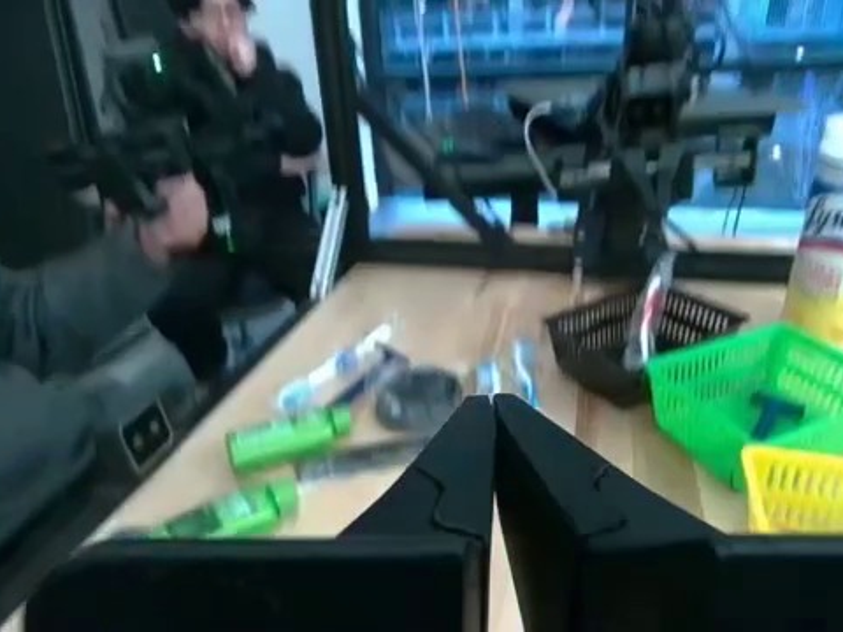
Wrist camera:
<question>So how long's the green bottle at (280,441)? Roughly is fine.</question>
<answer>10 cm, roughly.</answer>
<question>What would you say the width of the green bottle at (280,441) is? Roughly is fine.</question>
<answer>Just about 3 cm.</answer>
<question>What is the depth value of the green bottle at (280,441)? Roughly is fine.</question>
<answer>44 cm from the camera.</answer>
